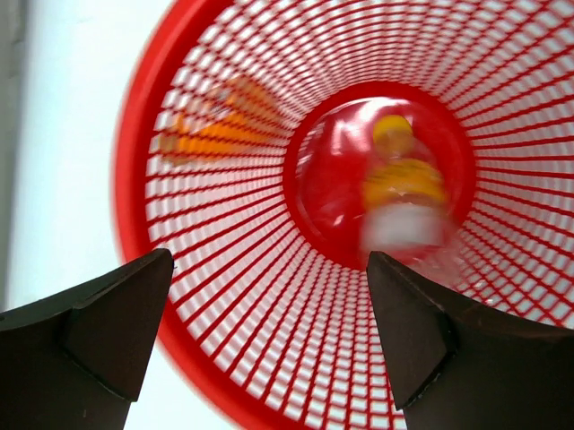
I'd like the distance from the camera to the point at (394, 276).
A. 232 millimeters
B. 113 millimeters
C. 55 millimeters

B.

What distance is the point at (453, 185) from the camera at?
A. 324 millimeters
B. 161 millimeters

A.

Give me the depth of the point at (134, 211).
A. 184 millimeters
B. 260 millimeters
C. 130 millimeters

A.

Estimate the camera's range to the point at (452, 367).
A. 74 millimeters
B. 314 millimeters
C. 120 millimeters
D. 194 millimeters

A.

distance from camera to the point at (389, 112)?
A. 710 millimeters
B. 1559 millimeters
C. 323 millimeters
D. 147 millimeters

C.

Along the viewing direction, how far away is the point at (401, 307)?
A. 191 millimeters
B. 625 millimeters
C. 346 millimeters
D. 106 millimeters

D.

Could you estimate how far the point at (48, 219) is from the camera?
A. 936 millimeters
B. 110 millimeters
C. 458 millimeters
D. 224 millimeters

C.

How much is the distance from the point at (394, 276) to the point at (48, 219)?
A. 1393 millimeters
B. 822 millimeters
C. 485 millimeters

C.

